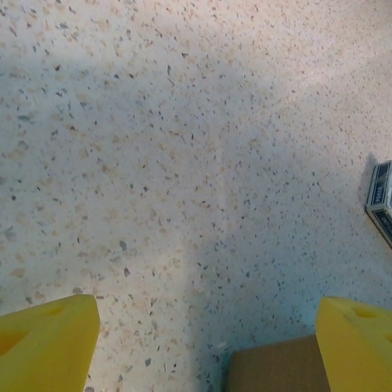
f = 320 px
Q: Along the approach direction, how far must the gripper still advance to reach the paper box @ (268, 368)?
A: 2.3 centimeters.
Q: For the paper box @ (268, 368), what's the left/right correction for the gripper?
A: Right 2.7 centimeters.
